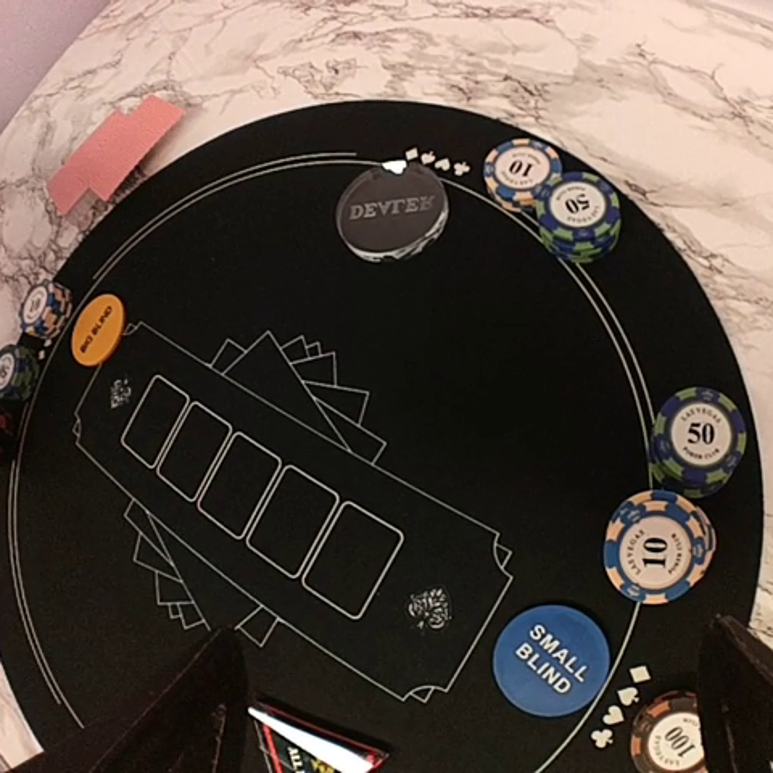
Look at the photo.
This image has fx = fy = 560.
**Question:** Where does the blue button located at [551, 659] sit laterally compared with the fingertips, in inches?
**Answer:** Right: 1.3in

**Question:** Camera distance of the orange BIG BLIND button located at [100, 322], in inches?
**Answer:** Approximately 11.9in

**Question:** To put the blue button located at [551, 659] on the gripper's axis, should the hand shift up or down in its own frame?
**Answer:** Down

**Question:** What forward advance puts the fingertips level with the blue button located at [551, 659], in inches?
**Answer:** Approximately 3.0in

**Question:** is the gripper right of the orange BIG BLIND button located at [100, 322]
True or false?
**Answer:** True

